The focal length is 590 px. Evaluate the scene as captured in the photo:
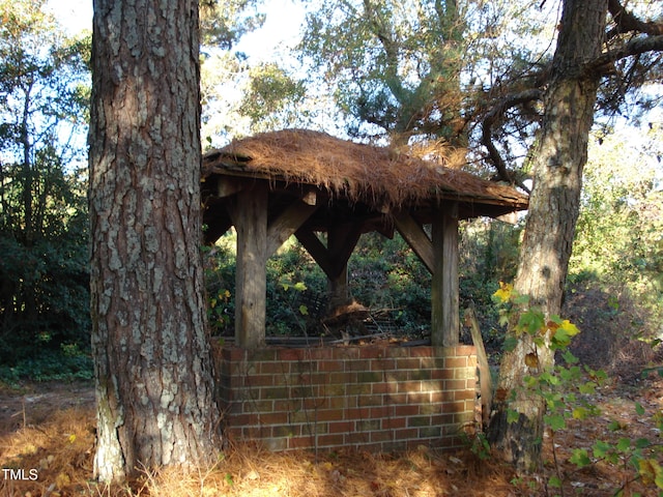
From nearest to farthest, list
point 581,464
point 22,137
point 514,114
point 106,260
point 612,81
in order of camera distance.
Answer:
point 581,464 < point 106,260 < point 612,81 < point 514,114 < point 22,137

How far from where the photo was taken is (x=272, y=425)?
194 inches

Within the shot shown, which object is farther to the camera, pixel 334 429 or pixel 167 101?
pixel 334 429

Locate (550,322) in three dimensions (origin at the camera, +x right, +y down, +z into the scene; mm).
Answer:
(1295, 438, 3467)

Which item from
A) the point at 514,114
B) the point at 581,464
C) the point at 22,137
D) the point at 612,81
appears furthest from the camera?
the point at 22,137

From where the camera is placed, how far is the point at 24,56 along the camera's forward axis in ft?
37.5

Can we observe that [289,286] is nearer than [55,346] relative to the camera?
Yes

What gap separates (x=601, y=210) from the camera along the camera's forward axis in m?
15.1

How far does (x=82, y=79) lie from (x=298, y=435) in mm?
10409

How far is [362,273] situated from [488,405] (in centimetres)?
883

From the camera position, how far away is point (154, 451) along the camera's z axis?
3.76 metres

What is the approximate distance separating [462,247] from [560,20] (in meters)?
11.5

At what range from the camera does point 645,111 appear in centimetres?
752

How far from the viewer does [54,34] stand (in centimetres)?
1241

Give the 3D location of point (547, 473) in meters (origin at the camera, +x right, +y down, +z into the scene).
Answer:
(1.92, 2.00, 5.21)

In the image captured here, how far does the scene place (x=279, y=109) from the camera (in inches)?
810

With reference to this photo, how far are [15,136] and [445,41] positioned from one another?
833 cm

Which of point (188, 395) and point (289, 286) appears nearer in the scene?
point (188, 395)

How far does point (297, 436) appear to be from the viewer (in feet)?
16.5

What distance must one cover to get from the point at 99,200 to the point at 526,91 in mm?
5230

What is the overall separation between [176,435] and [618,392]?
8.65m

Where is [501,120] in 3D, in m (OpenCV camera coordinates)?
(2.37, -1.78, 8.17)

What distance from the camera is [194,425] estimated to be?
387cm
